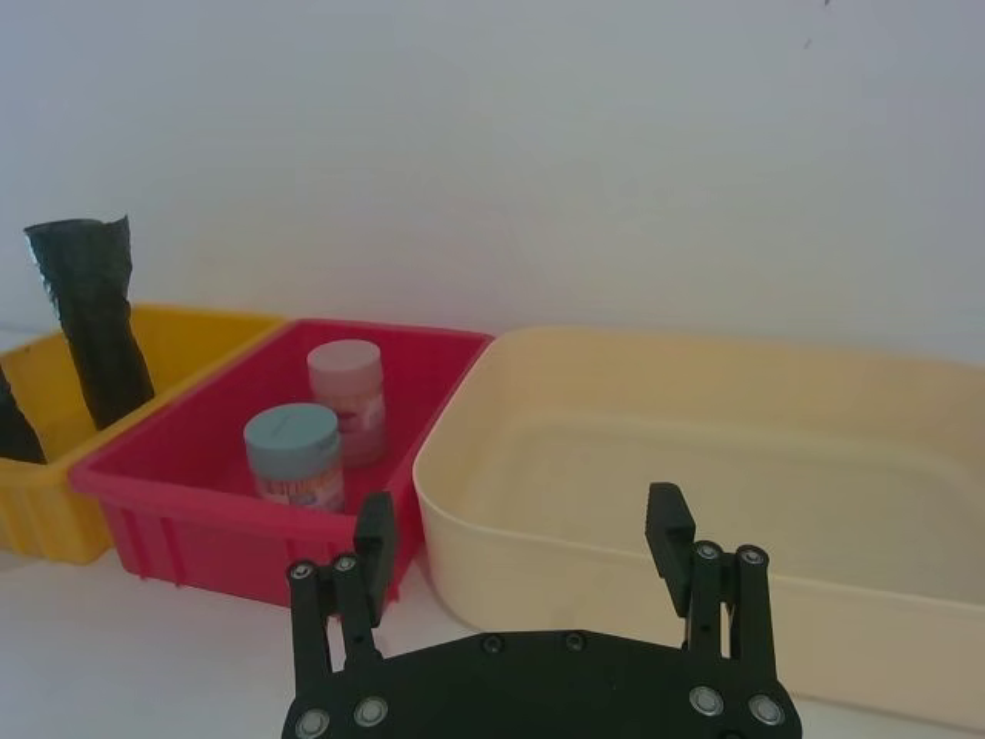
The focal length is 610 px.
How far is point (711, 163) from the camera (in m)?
0.45
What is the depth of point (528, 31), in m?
0.45
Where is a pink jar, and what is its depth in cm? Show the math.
Pixel: (343, 368)
Edge pixels: (341, 340), (358, 465)
Size in pixels = sqrt((358 - 341)**2 + (465 - 340)**2) = 126 px
Physical size ~ 8.9 cm
Depth = focal length * physical size / size in pixels = 610 * 8.9 / 126 = 43.1 cm
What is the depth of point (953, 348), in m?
0.47
